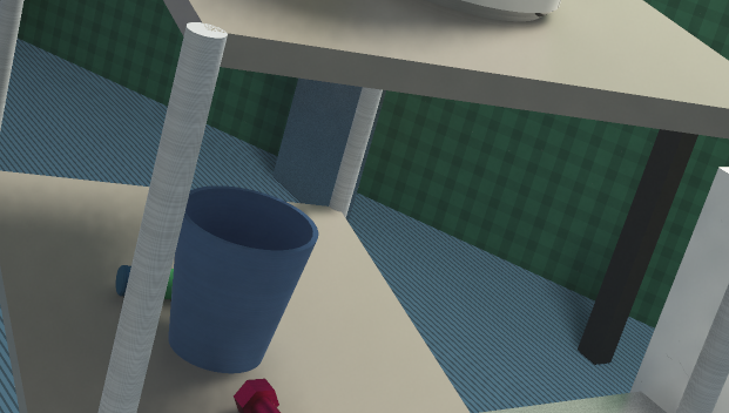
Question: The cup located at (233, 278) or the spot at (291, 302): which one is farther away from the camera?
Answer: The spot at (291, 302) lies farther out.

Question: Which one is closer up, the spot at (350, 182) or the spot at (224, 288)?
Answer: The spot at (224, 288), I think.

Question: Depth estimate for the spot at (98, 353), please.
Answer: The camera is 74.7 cm from the spot at (98, 353).

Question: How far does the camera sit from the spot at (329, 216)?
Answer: About 98.5 cm from the camera.

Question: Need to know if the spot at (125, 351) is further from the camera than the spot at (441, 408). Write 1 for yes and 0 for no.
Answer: 0

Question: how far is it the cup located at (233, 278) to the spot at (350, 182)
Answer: The distance is about 27.0 cm.

